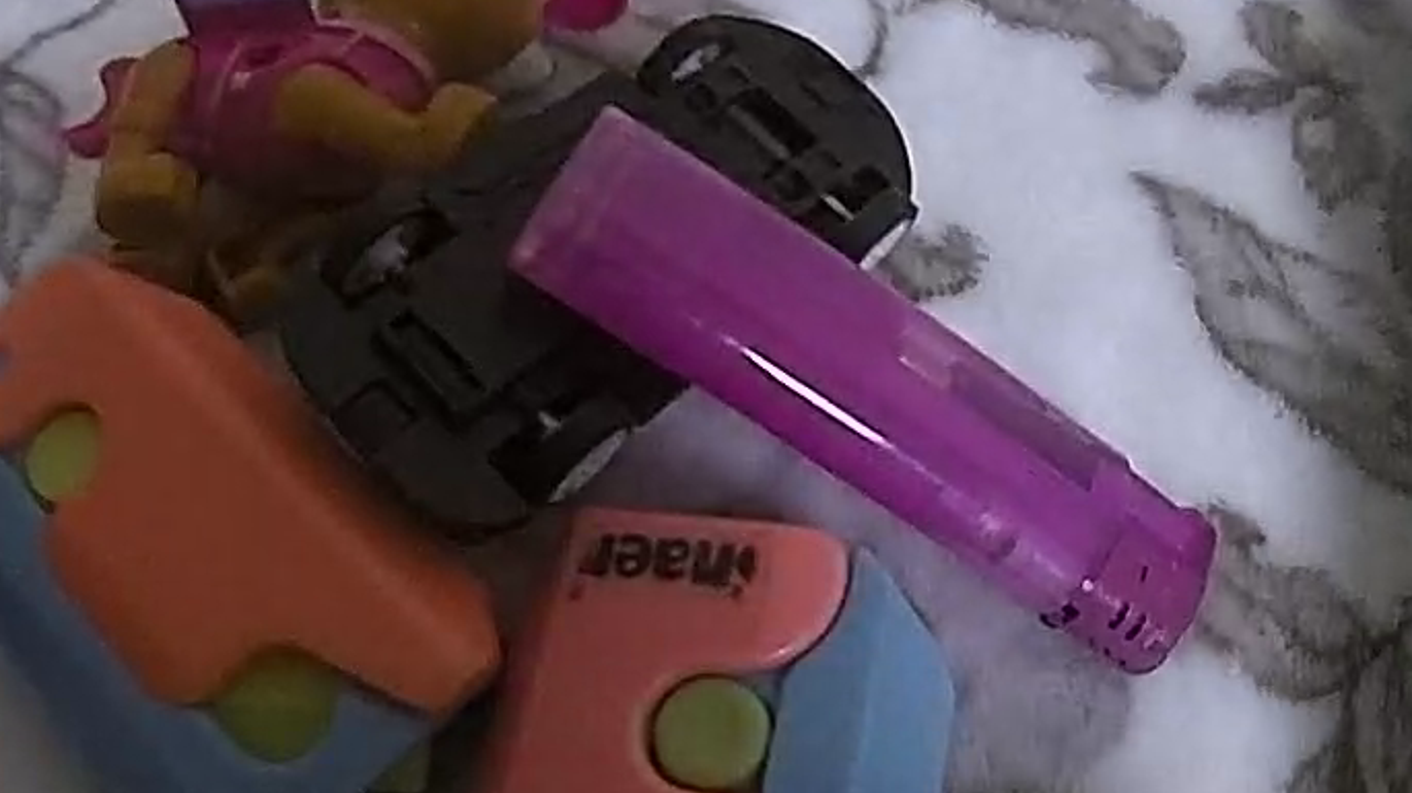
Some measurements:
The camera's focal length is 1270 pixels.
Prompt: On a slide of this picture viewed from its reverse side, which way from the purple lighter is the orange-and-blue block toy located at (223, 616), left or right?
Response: right

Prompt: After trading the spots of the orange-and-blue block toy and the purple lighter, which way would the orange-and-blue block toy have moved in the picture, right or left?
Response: right

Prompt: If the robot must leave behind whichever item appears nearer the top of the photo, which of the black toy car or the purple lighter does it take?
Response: the black toy car

